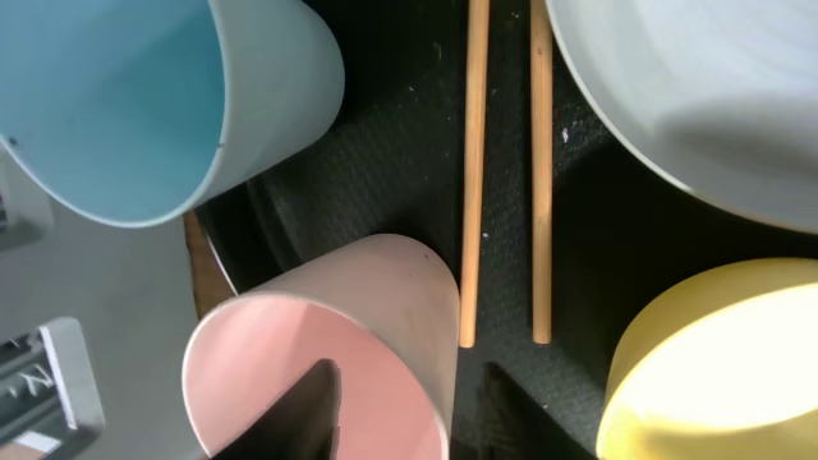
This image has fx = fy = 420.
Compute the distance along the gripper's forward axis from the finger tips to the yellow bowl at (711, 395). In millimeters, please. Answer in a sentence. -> Only counting the approach direction, the yellow bowl at (711, 395) is forward of the fingertip plane by 44 millimeters.
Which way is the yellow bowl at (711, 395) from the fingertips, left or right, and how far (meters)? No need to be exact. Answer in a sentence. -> For the fingers to line up with the yellow bowl at (711, 395), the hand should shift 0.12 meters right.
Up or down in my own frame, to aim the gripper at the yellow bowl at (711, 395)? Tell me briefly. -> Move down.
